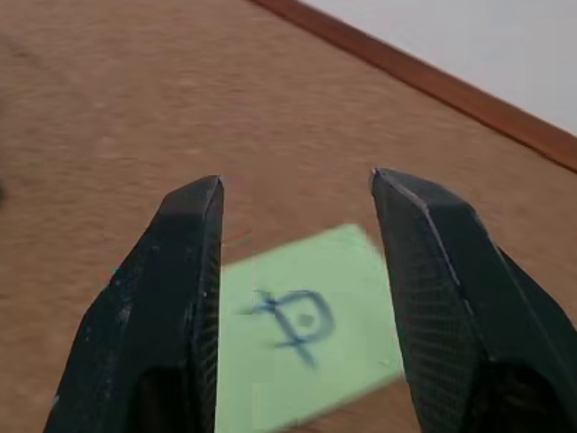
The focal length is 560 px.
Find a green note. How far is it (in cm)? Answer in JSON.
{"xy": [307, 318], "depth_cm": 16.9}
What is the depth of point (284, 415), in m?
0.15
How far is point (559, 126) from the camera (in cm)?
24.4
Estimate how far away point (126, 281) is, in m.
0.07
